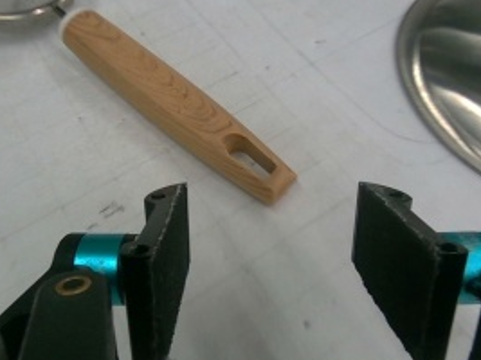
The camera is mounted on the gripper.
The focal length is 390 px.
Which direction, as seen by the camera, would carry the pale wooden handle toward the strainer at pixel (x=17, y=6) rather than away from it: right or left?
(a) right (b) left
(b) left
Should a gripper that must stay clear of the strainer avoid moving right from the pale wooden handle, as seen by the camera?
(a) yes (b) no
(b) no
